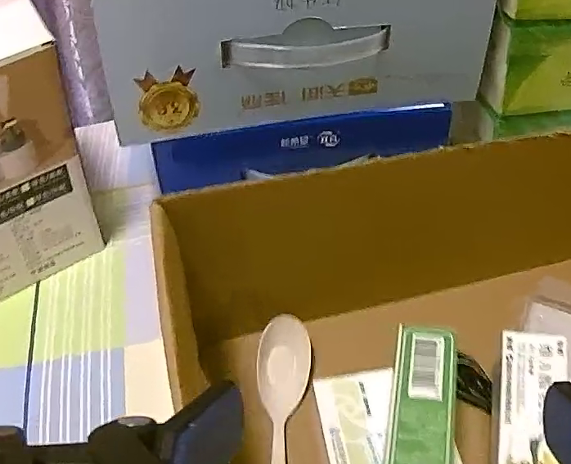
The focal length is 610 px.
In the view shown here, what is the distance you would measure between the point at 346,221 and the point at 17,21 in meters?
0.273

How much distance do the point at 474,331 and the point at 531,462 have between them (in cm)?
12.9

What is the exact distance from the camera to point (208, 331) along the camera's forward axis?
41.2 cm

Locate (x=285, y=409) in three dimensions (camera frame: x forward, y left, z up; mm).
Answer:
(375, 2, -111)

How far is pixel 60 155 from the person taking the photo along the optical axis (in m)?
0.422

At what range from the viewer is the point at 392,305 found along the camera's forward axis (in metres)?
0.437

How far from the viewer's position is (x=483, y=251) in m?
0.426

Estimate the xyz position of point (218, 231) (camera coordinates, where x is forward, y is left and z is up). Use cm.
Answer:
(35.2, 3.9, 0.1)

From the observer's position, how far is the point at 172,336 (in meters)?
0.262

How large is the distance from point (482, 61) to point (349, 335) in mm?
232

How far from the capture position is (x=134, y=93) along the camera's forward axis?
0.410 m

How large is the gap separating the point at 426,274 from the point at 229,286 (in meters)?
0.142

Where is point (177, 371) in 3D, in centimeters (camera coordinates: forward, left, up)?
(25.1, 4.7, -5.8)

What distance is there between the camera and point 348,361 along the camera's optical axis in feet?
1.332

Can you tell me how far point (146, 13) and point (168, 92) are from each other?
0.062 meters

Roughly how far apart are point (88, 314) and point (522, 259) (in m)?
0.336

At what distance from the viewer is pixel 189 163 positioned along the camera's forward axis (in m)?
0.463

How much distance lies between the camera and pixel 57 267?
0.478 metres
